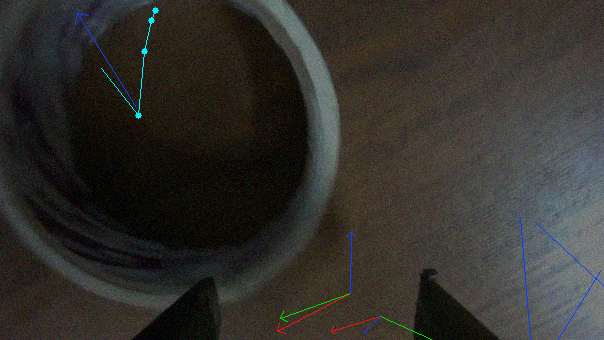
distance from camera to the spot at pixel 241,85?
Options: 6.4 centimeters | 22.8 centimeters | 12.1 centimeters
12.1 centimeters

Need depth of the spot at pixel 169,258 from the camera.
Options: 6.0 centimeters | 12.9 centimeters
12.9 centimeters

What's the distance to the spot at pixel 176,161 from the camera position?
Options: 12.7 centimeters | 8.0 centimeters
12.7 centimeters

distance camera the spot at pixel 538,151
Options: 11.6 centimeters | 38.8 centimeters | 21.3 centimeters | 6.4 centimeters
11.6 centimeters

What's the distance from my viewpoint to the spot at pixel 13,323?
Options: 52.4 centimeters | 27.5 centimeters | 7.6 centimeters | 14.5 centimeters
14.5 centimeters

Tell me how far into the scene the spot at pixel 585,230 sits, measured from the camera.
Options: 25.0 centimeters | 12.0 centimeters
12.0 centimeters

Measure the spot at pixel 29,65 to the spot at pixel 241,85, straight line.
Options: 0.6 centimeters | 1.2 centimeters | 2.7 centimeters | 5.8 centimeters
5.8 centimeters

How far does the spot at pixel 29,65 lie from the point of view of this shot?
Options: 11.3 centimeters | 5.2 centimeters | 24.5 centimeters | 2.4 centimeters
11.3 centimeters

